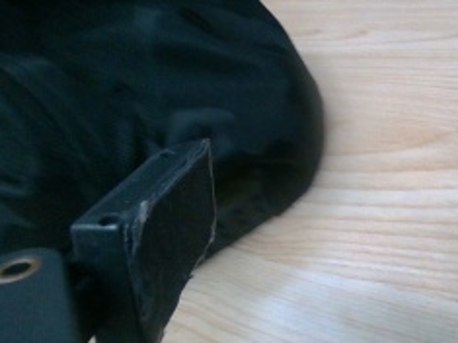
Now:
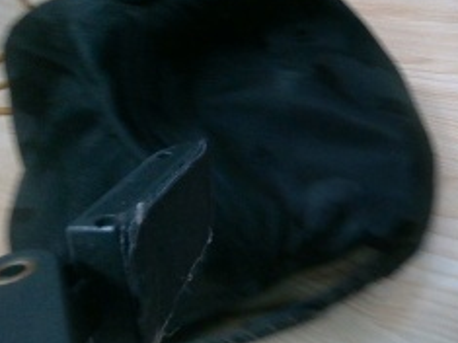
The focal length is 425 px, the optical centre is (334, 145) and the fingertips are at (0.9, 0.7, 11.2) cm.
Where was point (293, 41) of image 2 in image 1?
out of view
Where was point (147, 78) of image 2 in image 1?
out of view
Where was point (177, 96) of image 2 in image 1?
[16, 28]
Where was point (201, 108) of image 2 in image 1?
[49, 45]
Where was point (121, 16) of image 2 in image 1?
out of view
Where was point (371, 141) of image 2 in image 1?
[248, 77]
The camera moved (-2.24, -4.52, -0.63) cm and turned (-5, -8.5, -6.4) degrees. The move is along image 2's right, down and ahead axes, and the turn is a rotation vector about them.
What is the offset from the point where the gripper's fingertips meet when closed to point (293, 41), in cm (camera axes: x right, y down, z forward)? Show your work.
In image 1: out of view, so can't triangulate
Depth by eye ≈ 19.6 cm
Right of the camera = (x - centre x) * depth / focal length = (293 - 334) * 19.6 / 425 = -1.9 cm
Down from the camera = (y - centre y) * depth / focal length = (41 - 145) * 19.6 / 425 = -4.8 cm
Offset = (right, down, depth) - fingertips = (-1.9, -4.8, 19.6) - (0.9, 0.7, 11.2) = (-2.8, -5.5, 8.4) cm
Is that point where the fingertips would close? no
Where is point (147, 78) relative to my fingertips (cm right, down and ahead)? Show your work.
In image 1: out of view, so can't triangulate
Depth by eye ≈ 14.9 cm
Right of the camera = (x - centre x) * depth / focal length = (147 - 334) * 14.9 / 425 = -6.6 cm
Down from the camera = (y - centre y) * depth / focal length = (78 - 145) * 14.9 / 425 = -2.3 cm
Offset = (right, down, depth) - fingertips = (-6.6, -2.3, 14.9) - (0.9, 0.7, 11.2) = (-7.5, -3.0, 3.7) cm
Is that point where the fingertips would close? no
